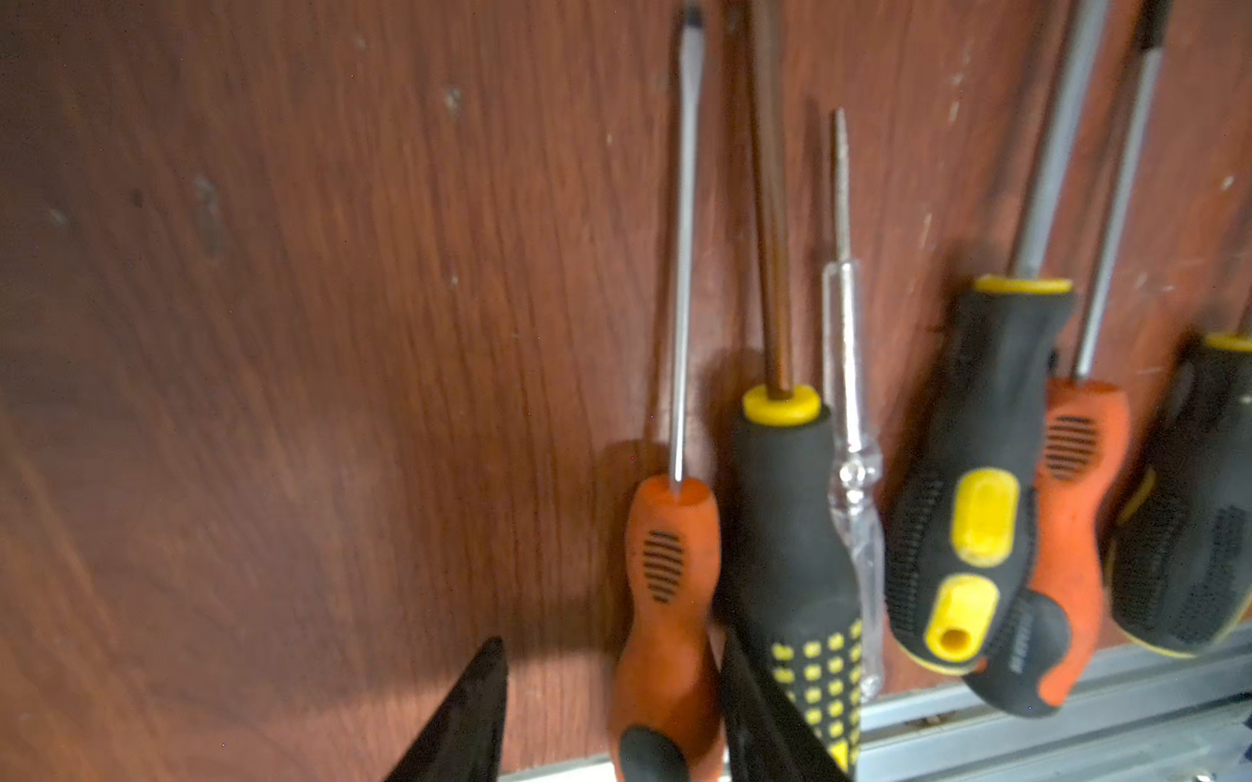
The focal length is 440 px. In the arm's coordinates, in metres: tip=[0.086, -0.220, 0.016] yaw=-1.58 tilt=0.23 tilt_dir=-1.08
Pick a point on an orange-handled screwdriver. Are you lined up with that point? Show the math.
Orange-handled screwdriver: pixel (667, 575)
Where the gripper would land: (602, 611)
Gap right in the image ≈ 0.011 m
Gap up in the image ≈ 0.019 m
Image right, in the arm's axes = (cos(yaw), sin(yaw)) = (cos(-1.58), sin(-1.58)) = (-0.009, -1.000)
Image up, in the arm's axes = (-sin(yaw), cos(yaw)) = (1.000, -0.009)
Move = gap right × image right + gap up × image up = 0.011 × (-0.009, -1.000) + 0.019 × (1.000, -0.009) = (0.019, -0.011) m
New position = tip + move = (0.086, -0.220) + (0.019, -0.011) = (0.105, -0.231) m
Distance to move = √(0.019² + (-0.011)²) = 0.022 m
Lined up (within 0.02 m)? 0.022 ≥ 0.02, so no
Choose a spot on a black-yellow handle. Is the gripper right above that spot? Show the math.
Black-yellow handle: pixel (789, 541)
Where the gripper would land: (602, 611)
Gap right in the image ≈ 0.034 m
Gap up in the image ≈ 0.027 m
Image right, in the arm's axes = (cos(yaw), sin(yaw)) = (cos(-1.58), sin(-1.58)) = (-0.009, -1.000)
Image up, in the arm's axes = (-sin(yaw), cos(yaw)) = (1.000, -0.009)
Move = gap right × image right + gap up × image up = 0.034 × (-0.009, -1.000) + 0.027 × (1.000, -0.009) = (0.027, -0.034) m
New position = tip + move = (0.086, -0.220) + (0.027, -0.034) = (0.113, -0.254) m
Distance to move = √(0.027² + (-0.034)²) = 0.043 m
Lined up (within 0.02 m)? 0.043 ≥ 0.02, so no
